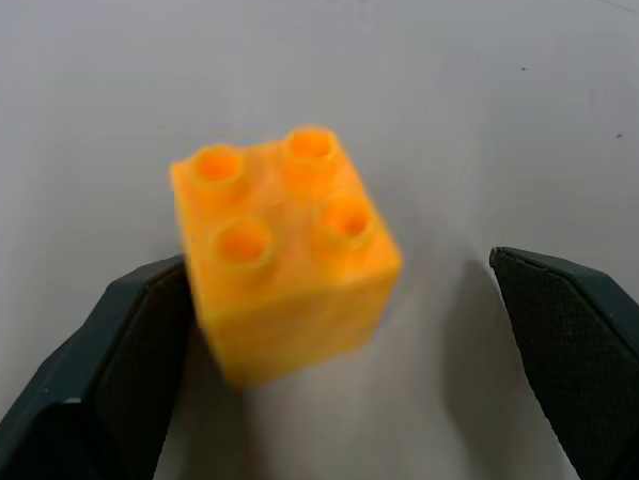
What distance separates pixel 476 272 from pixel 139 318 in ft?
0.26

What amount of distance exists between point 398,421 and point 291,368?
25 millimetres

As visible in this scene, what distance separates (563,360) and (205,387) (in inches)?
2.68

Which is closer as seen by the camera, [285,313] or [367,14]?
[285,313]

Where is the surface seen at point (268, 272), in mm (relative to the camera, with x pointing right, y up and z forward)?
(-8, -5, 68)

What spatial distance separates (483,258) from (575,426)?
0.05 meters

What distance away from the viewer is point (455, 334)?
0.10 m

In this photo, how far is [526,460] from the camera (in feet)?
0.27

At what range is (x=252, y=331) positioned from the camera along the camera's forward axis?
0.07 meters

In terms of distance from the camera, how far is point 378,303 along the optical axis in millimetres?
81

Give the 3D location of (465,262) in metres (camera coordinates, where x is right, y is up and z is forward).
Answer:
(0.038, -0.006, 0.109)

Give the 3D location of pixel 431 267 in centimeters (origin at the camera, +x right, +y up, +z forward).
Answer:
(2.8, -0.7, 10.8)

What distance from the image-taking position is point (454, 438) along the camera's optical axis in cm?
8.5

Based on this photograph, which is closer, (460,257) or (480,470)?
(480,470)

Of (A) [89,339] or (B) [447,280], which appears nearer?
(A) [89,339]

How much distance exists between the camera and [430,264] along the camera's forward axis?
0.354 ft

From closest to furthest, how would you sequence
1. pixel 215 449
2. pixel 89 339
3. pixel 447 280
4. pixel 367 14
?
pixel 89 339
pixel 215 449
pixel 447 280
pixel 367 14

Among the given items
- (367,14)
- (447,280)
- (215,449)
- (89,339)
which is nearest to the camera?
(89,339)

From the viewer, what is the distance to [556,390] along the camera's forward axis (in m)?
0.07

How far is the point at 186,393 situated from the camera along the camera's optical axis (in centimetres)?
8.6

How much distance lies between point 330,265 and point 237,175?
0.02m

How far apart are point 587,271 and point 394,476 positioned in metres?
0.05

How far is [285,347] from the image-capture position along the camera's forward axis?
8.0 cm
